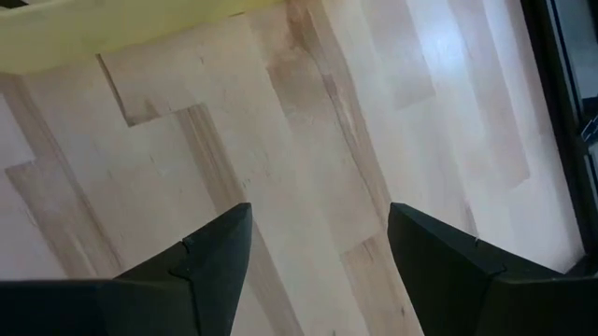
Question: Distance from camera: which is greater, point (124, 300) or point (299, 79)?
Answer: Point (299, 79).

Question: Looking at this photo, what's the depth of point (191, 49)? Answer in cm.
Answer: 17.6 cm.

Question: How do point (169, 80) and point (291, 29) compare, which is closer to the camera?
Answer: Point (169, 80).

Question: What's farther from the viewpoint: point (185, 161) or point (339, 119)?
Answer: Point (339, 119).

Question: Using depth, how far is point (299, 79) from point (191, 49)? Answer in cm.
Answer: 6.9 cm.

Question: How far is point (185, 161) away from point (339, 119)? Answer in cm.
Answer: 10.6 cm.

